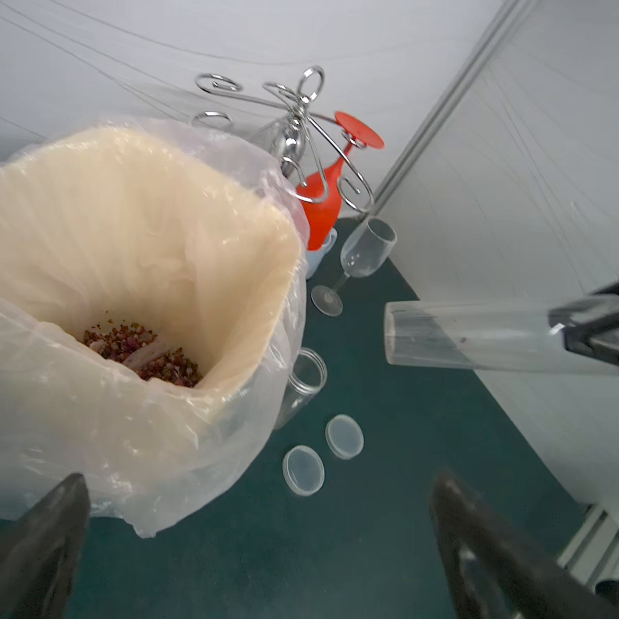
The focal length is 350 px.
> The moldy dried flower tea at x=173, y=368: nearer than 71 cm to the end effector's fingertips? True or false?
true
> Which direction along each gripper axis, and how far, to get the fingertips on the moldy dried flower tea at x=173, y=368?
11.0 cm to the left, 18.7 cm down, 29.8 cm forward
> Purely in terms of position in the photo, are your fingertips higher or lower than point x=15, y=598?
higher
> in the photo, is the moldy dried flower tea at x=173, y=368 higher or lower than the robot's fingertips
higher
